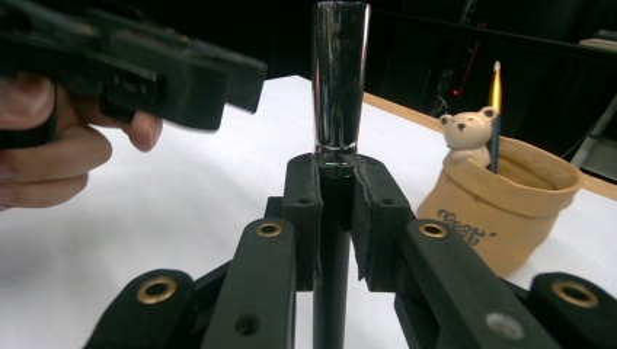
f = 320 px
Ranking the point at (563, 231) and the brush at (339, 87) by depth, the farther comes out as the point at (563, 231).
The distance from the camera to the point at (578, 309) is 5.2cm.
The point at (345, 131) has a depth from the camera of 8.2cm.
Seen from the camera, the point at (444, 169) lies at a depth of 22.1cm.
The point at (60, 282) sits 19.0cm from the camera.
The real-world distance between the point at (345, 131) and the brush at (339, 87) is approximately 1.1cm.
